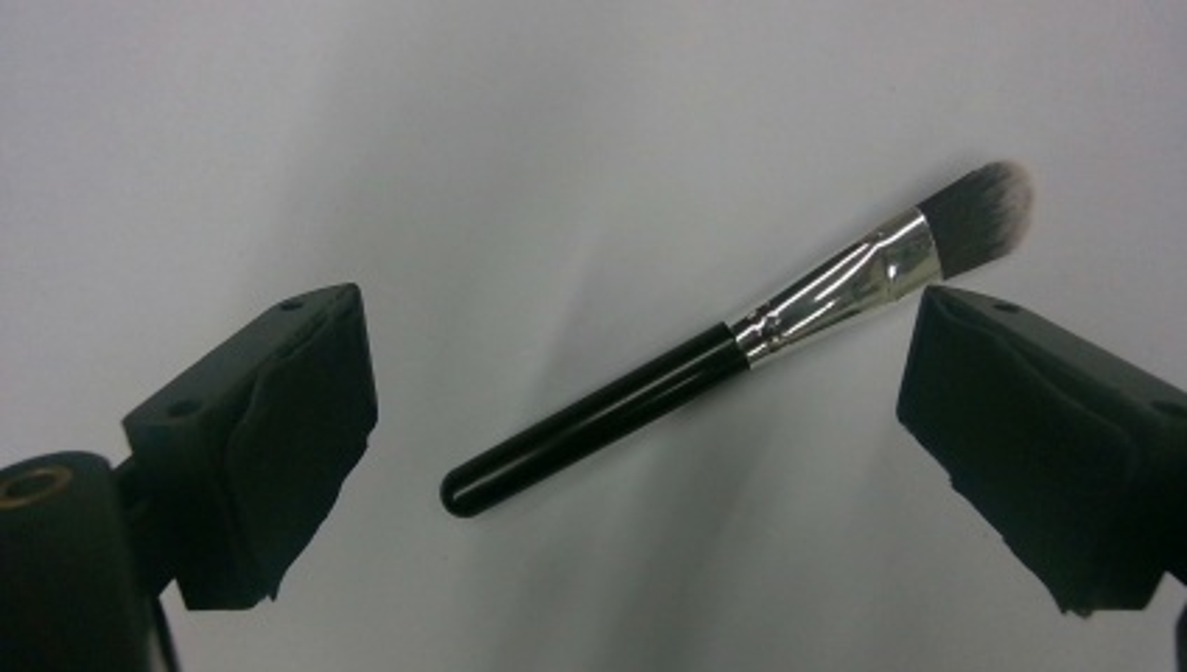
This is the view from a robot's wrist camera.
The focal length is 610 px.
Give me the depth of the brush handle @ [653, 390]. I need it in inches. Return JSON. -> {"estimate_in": 5.3}
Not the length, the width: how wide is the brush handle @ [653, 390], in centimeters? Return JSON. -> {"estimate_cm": 1.2}
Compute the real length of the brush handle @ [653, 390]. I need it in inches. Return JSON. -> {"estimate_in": 3.0}
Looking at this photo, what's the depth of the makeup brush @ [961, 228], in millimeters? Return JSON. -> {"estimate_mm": 128}
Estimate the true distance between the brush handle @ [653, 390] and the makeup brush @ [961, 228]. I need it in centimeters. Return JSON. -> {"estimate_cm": 7.4}
